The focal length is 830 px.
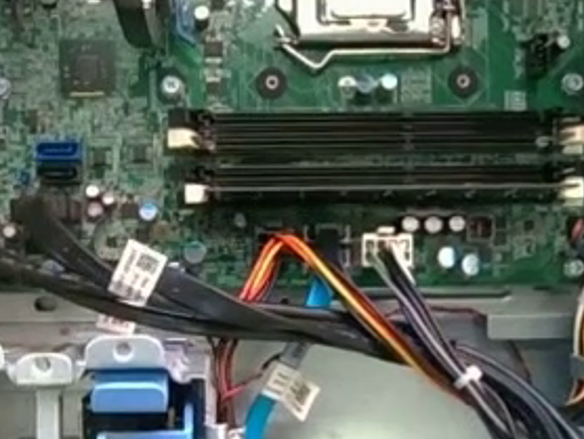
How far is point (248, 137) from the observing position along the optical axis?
1.046 ft

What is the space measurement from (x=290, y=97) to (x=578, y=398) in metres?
0.15

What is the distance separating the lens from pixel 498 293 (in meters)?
0.34

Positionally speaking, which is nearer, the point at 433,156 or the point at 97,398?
the point at 97,398

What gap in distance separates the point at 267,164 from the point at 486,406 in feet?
0.39

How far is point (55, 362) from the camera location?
0.580ft

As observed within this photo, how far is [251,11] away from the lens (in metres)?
0.33

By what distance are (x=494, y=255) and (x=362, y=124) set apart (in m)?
0.07

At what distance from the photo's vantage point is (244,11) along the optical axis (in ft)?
1.09

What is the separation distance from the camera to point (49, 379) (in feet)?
0.58

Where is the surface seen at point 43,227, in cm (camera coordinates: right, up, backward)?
(-8.1, -0.3, -26.5)

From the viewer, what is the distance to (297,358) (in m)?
0.28

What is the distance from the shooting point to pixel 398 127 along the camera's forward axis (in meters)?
0.33

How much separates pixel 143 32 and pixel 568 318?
0.651 ft

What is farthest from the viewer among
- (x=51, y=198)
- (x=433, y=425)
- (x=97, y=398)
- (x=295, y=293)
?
(x=433, y=425)

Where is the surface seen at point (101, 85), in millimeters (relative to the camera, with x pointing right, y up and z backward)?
(-74, 51, -323)

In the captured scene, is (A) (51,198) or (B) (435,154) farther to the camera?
(B) (435,154)

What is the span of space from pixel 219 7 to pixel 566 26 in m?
0.14

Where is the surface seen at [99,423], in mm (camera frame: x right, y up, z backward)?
(-43, -46, -180)

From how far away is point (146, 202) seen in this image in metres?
0.32

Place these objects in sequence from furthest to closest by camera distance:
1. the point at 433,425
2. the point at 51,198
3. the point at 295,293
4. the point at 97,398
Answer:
the point at 433,425, the point at 295,293, the point at 51,198, the point at 97,398

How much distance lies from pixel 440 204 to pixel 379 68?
5.8 centimetres

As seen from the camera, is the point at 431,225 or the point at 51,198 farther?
the point at 431,225
